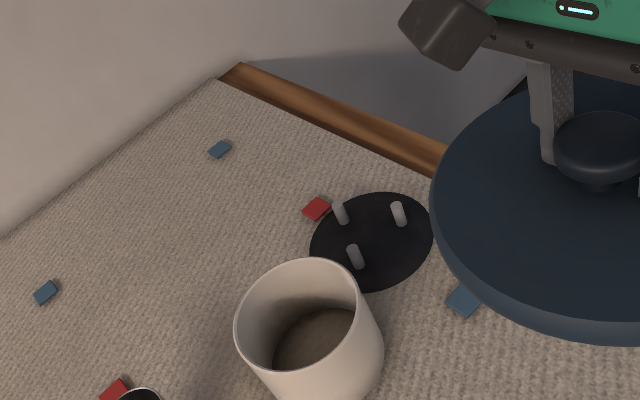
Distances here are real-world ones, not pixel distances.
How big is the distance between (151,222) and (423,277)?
49.6 centimetres

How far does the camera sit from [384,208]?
0.835m

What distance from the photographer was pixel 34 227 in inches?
43.41

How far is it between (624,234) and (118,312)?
756 mm

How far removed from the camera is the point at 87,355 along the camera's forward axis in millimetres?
840

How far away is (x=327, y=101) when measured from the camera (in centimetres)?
110.0

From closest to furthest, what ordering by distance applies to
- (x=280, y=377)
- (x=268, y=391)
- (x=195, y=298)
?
(x=280, y=377)
(x=268, y=391)
(x=195, y=298)

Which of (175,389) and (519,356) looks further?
(175,389)

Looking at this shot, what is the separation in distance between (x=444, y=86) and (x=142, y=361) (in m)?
1.348

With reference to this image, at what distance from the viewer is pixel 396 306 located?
729mm

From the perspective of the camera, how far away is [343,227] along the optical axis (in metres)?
0.836

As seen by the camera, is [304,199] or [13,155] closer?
[304,199]

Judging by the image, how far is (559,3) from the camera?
0.247m

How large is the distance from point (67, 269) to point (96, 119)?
0.321m

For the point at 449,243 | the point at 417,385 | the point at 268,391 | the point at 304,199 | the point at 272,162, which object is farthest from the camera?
the point at 272,162

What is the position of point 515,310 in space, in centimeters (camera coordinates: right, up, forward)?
(9.9, -5.6, 29.5)

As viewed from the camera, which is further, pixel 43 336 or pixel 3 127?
pixel 3 127

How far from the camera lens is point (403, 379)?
66.1 cm

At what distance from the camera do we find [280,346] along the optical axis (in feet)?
2.443

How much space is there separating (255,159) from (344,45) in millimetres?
600

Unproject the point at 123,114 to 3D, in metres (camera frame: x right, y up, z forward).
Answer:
(-0.399, 0.174, 1.181)

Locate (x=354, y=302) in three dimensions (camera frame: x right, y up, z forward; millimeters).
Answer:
(43, -126, 718)
